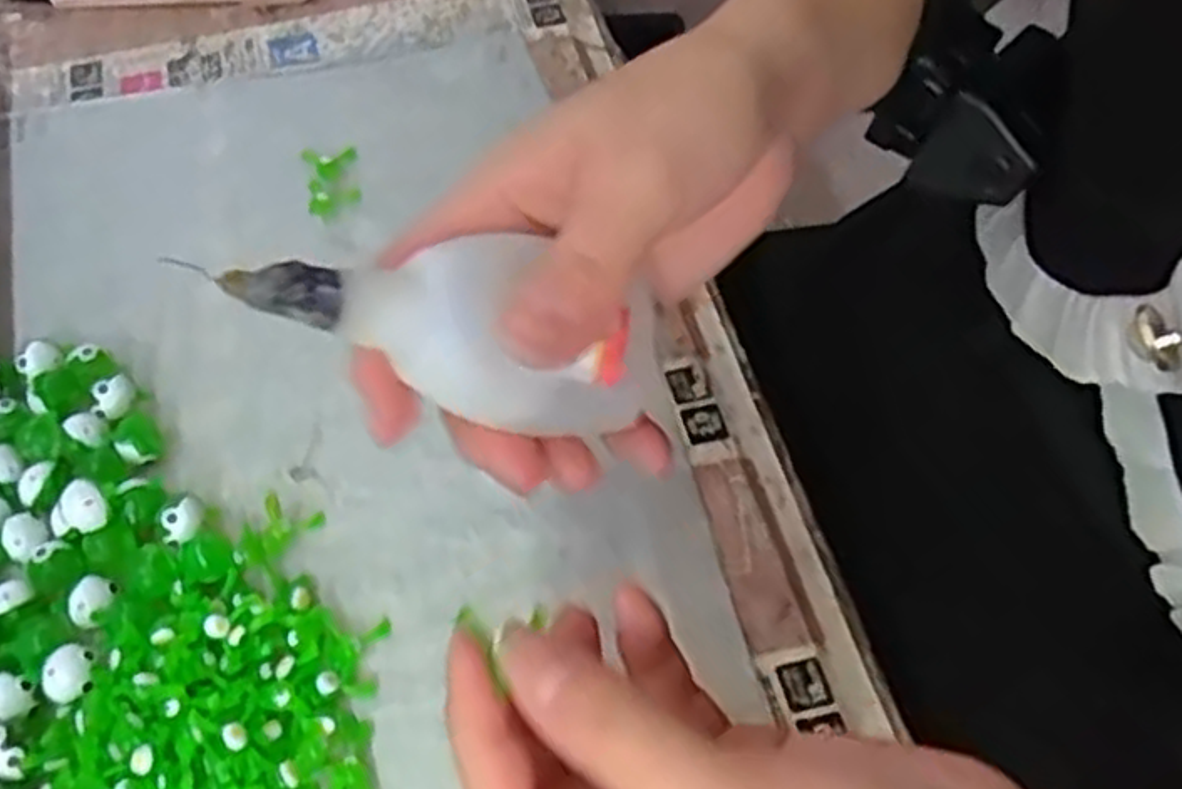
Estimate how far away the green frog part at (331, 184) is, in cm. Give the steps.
Edges: (331, 154), (331, 221)
True size ≈ 2.5 cm
Size in the image = 221 − 154 = 67 px
Focal length ≈ 1010 px
Distance from the camera = focal length × true size ÷ size in the image = 1010 × 2.5 ÷ 67 = 37.7 cm
